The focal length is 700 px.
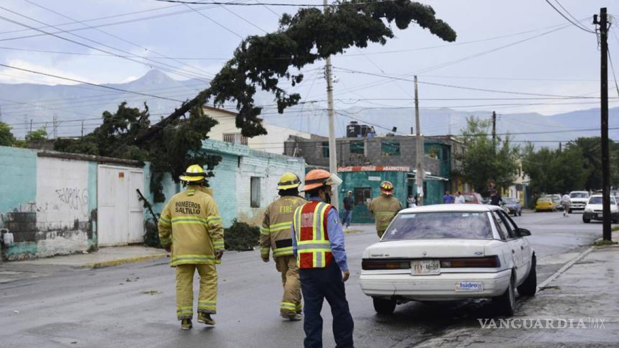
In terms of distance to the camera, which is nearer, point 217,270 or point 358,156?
point 217,270

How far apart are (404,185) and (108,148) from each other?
3113 centimetres

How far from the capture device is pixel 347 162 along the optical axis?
5825 cm

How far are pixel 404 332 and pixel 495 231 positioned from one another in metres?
1.87

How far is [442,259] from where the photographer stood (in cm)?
826

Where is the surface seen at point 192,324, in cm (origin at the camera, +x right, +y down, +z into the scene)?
(-140, 181, 844)

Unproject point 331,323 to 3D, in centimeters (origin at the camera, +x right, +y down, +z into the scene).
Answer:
(27, 183, 863)

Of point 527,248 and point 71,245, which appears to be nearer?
point 527,248

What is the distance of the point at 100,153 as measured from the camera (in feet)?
84.4

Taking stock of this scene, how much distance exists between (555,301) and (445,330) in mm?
2588

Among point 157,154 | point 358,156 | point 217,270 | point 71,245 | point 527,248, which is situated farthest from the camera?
point 358,156

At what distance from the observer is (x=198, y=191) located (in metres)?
8.30

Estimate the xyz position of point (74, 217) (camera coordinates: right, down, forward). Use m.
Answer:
(-6.92, 1.29, 20.70)

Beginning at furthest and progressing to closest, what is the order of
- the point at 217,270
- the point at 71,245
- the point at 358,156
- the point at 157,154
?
1. the point at 358,156
2. the point at 157,154
3. the point at 71,245
4. the point at 217,270

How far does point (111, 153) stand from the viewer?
2548 cm

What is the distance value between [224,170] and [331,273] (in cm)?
2444

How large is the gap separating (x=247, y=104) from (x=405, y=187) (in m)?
29.0

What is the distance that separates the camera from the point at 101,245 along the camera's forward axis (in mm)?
22000

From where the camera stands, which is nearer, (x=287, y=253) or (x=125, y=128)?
(x=287, y=253)

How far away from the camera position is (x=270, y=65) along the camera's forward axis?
26172mm

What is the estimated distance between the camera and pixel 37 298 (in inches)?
442

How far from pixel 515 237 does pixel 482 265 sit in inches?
78.1

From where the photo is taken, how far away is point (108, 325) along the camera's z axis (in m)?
8.44
